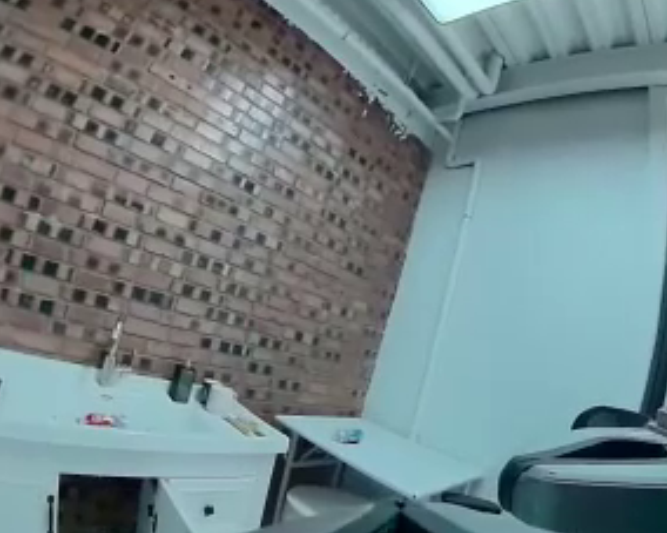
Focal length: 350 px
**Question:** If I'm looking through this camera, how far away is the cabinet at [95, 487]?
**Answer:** ~1.08 meters

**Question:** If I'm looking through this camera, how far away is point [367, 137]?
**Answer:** ~1.90 meters

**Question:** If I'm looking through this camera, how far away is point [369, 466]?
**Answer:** ~1.12 meters

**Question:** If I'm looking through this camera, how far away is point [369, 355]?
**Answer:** ~1.97 meters

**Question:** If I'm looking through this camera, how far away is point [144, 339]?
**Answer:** ~1.26 meters

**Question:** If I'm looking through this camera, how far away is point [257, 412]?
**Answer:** ~1.55 meters

